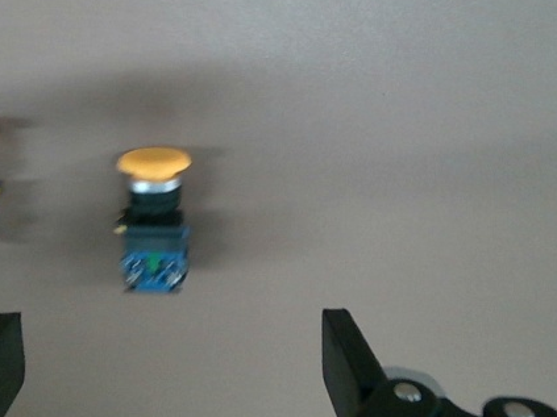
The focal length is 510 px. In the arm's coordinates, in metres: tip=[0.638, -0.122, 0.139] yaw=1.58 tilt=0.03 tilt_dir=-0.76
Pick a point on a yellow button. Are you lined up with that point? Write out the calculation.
Yellow button: at (153, 212)
Spot straight below the gripper: (191, 199)
Error right in the image ≈ -0.020 m
Error up in the image ≈ 0.000 m
Image right, in the arm's axes = (cos(yaw), sin(yaw)) = (cos(1.58), sin(1.58)) = (-0.009, 1.000)
Image up, in the arm's axes = (-sin(yaw), cos(yaw)) = (-1.000, -0.009)
Move = error right * image right + error up * image up = -0.020 * (-0.009, 1.000) + 0.000 * (-1.000, -0.009) = (0.000, -0.020) m
Target = tip + move = (0.638, -0.122) + (0.000, -0.020) = (0.638, -0.142) m
Distance to move = sqrt(0.000^2 + (-0.020)^2) = 0.02000 m
Lined up (within 0.02 m)? 0.02000 >= 0.02, so no
